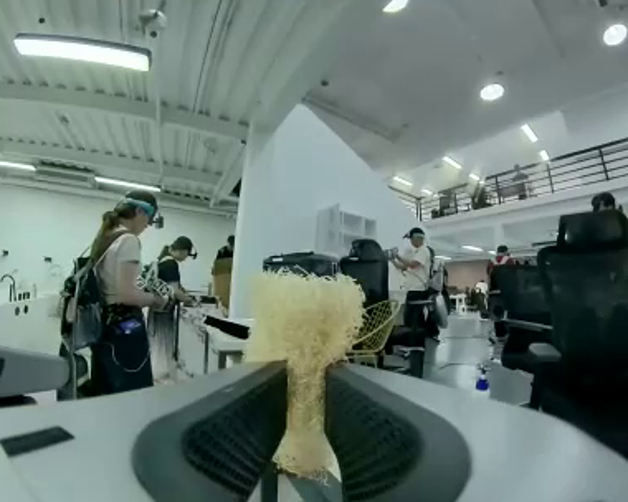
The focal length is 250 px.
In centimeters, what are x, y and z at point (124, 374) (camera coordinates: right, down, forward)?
(-89.3, 59.6, 95.0)

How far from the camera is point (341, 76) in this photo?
187.07 inches

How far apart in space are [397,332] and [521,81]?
593.1cm

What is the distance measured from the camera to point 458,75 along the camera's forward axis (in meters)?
4.149

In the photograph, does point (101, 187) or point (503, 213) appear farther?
point (503, 213)

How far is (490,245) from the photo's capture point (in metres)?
5.168

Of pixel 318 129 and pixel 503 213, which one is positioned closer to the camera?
pixel 318 129

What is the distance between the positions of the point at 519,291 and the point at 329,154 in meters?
3.055

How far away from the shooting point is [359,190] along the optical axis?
378.3 centimetres

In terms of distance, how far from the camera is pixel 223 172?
381.0 centimetres

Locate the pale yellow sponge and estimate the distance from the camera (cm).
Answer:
(304, 314), 10.6 cm

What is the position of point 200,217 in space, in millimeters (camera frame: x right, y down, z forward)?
(-2147, -631, 4441)

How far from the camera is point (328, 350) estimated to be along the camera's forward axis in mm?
104

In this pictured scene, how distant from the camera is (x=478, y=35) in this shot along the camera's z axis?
314.9 cm

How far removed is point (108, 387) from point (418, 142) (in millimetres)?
7745

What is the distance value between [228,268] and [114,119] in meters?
2.448

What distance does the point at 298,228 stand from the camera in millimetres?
3078

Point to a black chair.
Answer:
(607,314)
